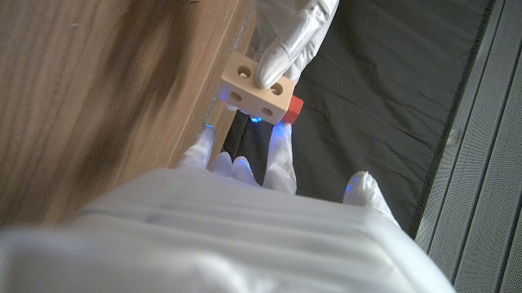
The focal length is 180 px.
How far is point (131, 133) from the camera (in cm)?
22.7
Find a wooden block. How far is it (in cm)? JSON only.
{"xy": [238, 82], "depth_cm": 12.7}
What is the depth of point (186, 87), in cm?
30.2
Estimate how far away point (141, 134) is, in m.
0.244
